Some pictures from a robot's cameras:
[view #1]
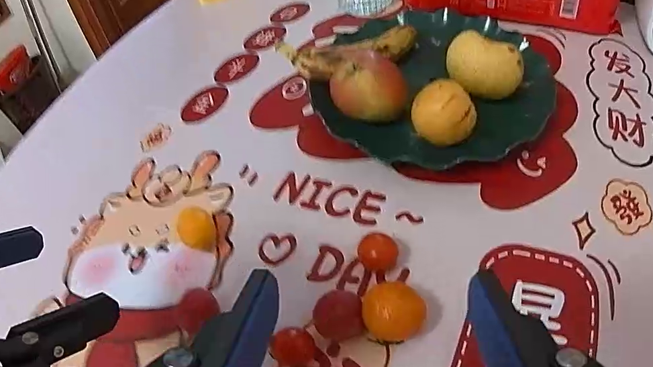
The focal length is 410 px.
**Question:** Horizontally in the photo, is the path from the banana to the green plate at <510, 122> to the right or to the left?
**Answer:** right

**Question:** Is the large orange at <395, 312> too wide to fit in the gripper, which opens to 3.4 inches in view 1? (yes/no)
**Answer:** no

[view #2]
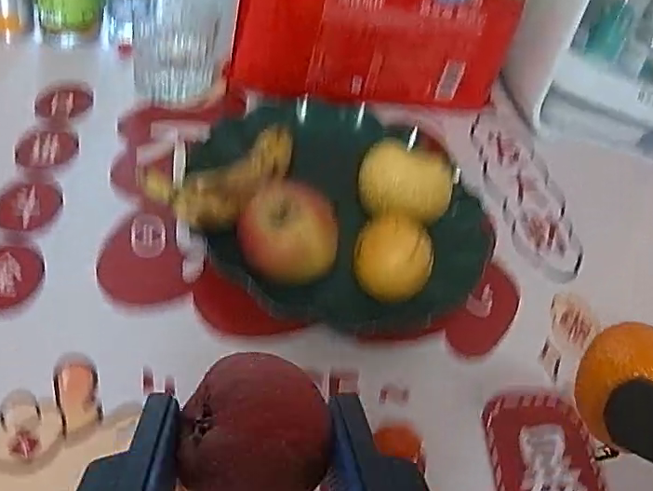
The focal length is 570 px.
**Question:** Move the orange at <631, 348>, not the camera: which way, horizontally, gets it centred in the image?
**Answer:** left

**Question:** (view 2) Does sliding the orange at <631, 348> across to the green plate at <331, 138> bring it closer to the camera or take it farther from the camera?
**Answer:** farther

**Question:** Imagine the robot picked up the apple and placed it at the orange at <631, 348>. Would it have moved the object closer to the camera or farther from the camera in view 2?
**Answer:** closer

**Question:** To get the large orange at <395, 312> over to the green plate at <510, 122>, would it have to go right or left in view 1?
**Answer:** right

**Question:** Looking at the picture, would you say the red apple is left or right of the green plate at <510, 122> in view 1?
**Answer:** left

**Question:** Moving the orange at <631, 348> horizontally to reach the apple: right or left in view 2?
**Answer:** left

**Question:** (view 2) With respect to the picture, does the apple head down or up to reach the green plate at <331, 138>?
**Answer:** up

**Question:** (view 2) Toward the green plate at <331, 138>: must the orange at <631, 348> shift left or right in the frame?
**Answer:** left

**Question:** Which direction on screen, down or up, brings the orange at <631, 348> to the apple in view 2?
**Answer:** up

